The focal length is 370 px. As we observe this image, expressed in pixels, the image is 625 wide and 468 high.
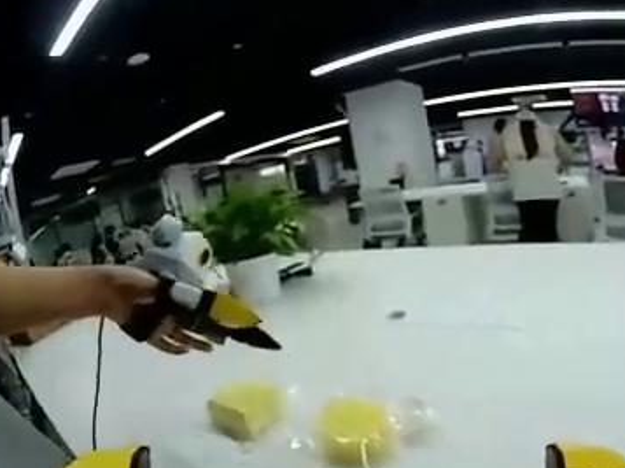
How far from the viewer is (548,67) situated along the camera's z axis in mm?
4859

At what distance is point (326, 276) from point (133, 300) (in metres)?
0.804

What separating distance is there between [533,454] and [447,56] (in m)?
5.538

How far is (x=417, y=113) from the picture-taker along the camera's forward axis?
5.486 meters

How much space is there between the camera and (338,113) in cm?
568.0

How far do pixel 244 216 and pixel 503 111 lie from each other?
5.848 metres

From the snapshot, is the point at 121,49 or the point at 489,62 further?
the point at 489,62

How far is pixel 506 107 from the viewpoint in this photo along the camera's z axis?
17.427 feet

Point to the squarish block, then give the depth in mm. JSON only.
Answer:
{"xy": [247, 409], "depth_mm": 423}

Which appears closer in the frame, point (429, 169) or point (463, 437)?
point (463, 437)

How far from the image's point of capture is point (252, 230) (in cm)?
95.6

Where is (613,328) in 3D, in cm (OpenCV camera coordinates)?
(48.4, 13.5, 43.7)

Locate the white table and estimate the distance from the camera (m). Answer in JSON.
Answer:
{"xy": [606, 384], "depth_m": 0.322}

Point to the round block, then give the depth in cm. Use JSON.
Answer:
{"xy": [356, 432], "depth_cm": 34.0}

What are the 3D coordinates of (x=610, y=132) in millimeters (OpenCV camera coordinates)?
(2545, -1020, 2389)

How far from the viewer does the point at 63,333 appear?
115.4 cm

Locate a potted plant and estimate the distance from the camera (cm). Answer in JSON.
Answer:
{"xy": [252, 225], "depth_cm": 95.5}

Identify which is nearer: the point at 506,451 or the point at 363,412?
the point at 506,451

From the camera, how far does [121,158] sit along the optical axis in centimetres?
528.6

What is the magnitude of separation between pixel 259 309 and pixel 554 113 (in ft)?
21.046

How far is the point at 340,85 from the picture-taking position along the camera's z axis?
5.557 meters
